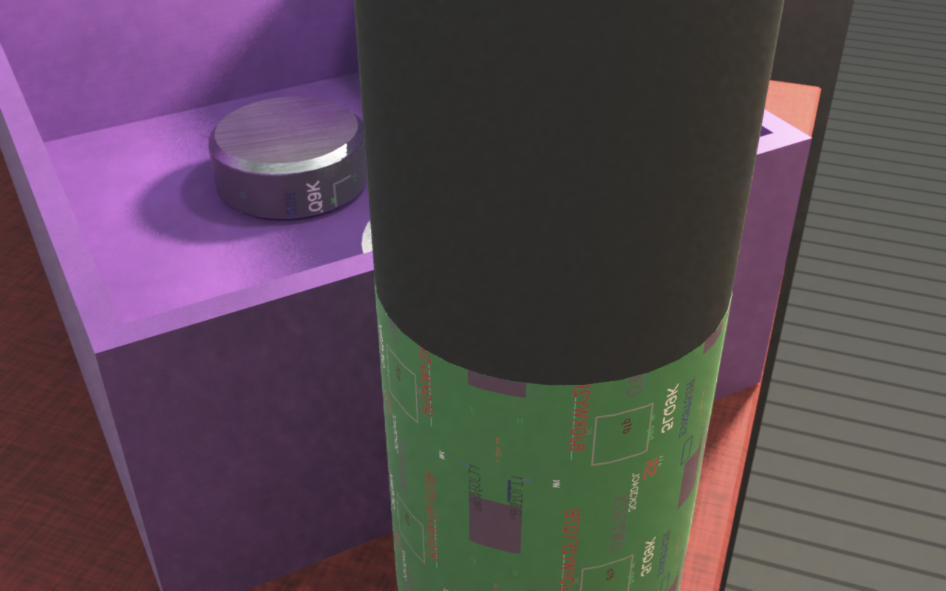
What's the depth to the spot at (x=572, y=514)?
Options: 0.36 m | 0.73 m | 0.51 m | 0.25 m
0.25 m
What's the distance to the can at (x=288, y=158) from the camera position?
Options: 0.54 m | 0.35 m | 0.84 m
0.54 m
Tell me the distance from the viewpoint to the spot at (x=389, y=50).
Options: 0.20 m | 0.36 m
0.20 m
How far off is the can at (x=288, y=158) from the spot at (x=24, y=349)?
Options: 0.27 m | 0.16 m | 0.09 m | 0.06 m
0.16 m
